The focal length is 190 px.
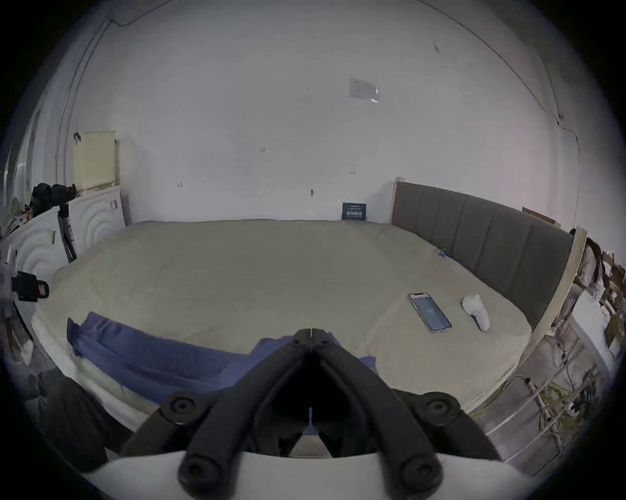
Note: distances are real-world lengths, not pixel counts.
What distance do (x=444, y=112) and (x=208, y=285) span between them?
198.0cm

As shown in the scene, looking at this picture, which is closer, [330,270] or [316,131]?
[330,270]

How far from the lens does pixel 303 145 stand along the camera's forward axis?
3.570 ft

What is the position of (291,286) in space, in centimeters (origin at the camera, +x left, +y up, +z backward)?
(6.1, -10.1, -50.8)

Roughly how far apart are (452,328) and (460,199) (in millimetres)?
553

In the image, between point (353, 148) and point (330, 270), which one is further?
point (353, 148)

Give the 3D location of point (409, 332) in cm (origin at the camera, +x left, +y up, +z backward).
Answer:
(-21.8, -18.7, -35.7)

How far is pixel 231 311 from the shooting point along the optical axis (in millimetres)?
393

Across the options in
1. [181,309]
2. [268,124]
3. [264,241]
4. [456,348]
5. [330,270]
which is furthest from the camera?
[268,124]

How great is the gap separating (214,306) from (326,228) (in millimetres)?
774

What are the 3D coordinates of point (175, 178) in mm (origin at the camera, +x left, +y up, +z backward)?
(1014, 527, -1052)

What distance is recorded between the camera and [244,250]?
703 mm

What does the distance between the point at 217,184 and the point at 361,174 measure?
39.28 inches

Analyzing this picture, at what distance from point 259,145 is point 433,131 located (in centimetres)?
134.8

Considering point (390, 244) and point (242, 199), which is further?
point (242, 199)

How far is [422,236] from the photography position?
0.868m

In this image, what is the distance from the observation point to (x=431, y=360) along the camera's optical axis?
28.3cm

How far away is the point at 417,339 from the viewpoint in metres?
0.338

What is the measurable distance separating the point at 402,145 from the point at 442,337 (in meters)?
1.310

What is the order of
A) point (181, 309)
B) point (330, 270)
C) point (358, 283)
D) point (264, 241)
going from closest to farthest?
point (181, 309), point (358, 283), point (330, 270), point (264, 241)

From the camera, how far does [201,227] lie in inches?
38.84

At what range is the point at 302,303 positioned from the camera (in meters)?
0.445

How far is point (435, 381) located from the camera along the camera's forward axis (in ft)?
0.781
